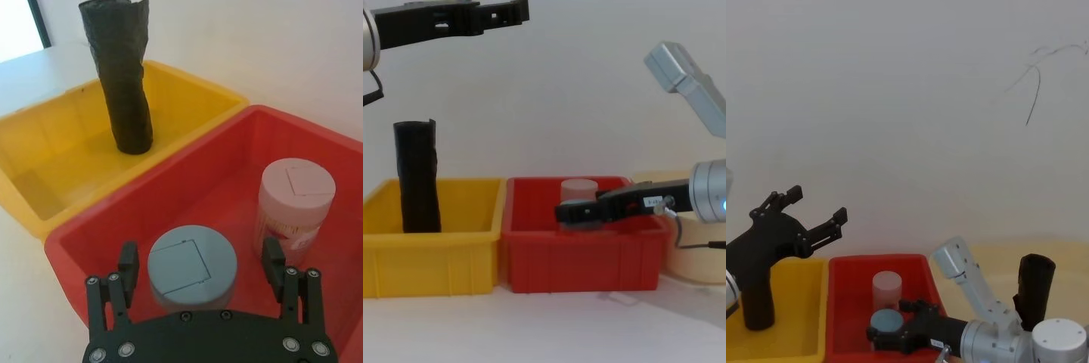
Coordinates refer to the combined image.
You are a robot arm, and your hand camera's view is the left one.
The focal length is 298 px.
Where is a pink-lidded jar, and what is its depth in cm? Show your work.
Pixel: (293, 204)
Endpoints: (259, 193), (322, 223)
Span in the image = sqrt((322 - 259)**2 + (223 - 193)**2) = 70 px
Real span ~ 4.8 cm
Distance = focal length * real span / span in the image = 298 * 4.8 / 70 = 20.4 cm
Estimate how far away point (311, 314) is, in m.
0.130
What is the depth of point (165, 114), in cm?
42.4
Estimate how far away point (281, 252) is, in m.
0.161
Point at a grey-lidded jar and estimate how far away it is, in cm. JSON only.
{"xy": [192, 264], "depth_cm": 16.7}
